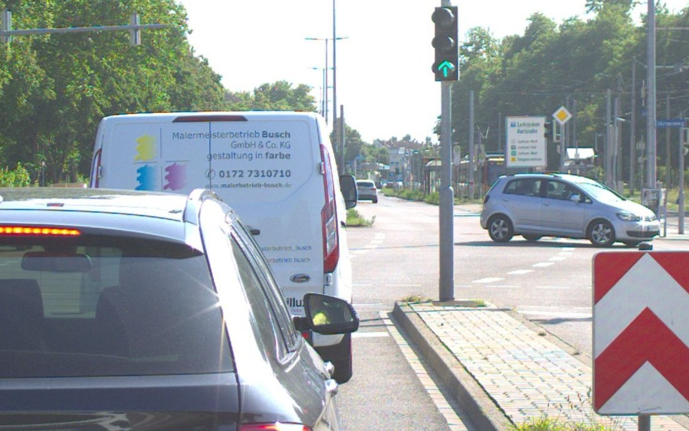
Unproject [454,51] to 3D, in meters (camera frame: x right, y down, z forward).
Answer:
(1.19, -1.75, 22.99)

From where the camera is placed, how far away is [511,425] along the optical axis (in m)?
12.0

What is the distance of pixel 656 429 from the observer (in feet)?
39.0

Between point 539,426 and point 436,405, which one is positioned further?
point 436,405

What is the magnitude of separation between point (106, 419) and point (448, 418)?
349 inches

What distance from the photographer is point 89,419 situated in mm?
4517

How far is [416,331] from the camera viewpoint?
20.5 m

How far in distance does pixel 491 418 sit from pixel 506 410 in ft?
0.87

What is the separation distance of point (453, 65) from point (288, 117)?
8.43 meters

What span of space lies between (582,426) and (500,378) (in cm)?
299

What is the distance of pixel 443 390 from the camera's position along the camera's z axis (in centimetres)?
1499

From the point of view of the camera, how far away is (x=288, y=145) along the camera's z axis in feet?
48.5

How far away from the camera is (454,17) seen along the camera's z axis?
23.0 m

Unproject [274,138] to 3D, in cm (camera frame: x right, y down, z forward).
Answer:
(-49, -53, 1480)

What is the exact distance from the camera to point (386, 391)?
49.0 feet

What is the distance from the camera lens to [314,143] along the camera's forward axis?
48.7 feet

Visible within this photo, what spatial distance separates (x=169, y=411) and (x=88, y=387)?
0.19m

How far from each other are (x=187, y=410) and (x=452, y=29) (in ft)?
61.5

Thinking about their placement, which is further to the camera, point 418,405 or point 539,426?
point 418,405

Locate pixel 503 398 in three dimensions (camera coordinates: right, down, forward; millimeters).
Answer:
(993, 1132, 13349)

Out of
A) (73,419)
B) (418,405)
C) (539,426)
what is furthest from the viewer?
(418,405)

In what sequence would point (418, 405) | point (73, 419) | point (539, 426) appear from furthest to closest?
point (418, 405) > point (539, 426) > point (73, 419)
